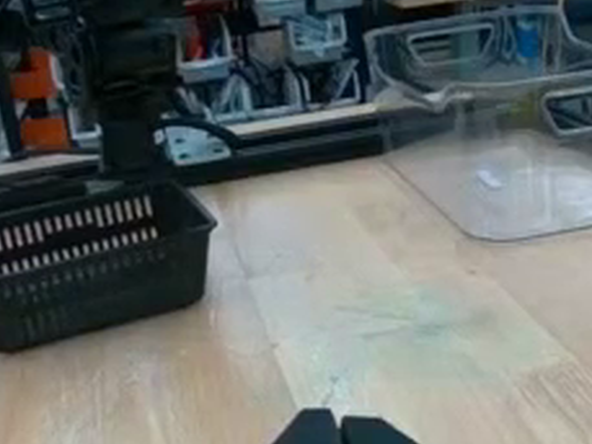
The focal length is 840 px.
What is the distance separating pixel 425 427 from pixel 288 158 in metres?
0.41

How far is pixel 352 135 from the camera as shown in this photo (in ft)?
2.54

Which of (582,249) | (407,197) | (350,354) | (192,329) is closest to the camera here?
(350,354)

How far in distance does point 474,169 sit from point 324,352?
0.17m

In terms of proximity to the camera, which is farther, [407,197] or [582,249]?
[407,197]

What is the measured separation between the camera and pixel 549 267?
0.52m

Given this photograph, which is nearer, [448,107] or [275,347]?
[275,347]

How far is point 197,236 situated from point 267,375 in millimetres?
104

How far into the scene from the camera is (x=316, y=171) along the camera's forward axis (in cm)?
73.8

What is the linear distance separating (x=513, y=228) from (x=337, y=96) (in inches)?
79.82

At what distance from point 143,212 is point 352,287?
0.538ft

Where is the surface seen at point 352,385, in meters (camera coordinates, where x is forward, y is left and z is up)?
(0.414, -0.028, -0.083)

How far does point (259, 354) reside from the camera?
453 mm

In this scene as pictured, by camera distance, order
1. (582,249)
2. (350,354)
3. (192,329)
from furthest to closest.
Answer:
(582,249)
(192,329)
(350,354)

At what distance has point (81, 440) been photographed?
391 millimetres

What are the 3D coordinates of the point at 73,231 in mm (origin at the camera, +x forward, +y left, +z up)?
(567, 153, -7)

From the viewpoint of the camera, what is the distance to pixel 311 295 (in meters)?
0.52

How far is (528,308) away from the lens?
1.542 ft

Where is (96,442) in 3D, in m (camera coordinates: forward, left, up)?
(0.388, 0.096, -0.106)

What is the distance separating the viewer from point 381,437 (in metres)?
0.09

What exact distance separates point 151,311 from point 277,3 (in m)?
2.02

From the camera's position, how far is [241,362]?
1.462 feet
